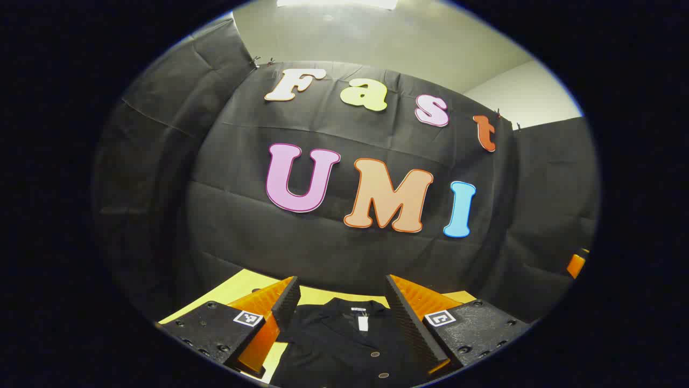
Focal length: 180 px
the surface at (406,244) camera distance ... 67.3 centimetres
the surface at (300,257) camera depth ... 66.7 centimetres
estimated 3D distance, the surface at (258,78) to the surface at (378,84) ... 78.2 centimetres
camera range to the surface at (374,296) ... 66.7 centimetres
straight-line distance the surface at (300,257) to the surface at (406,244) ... 45.6 centimetres
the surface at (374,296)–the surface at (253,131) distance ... 108.0 centimetres
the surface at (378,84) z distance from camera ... 75.4 centimetres
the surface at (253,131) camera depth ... 71.4 centimetres
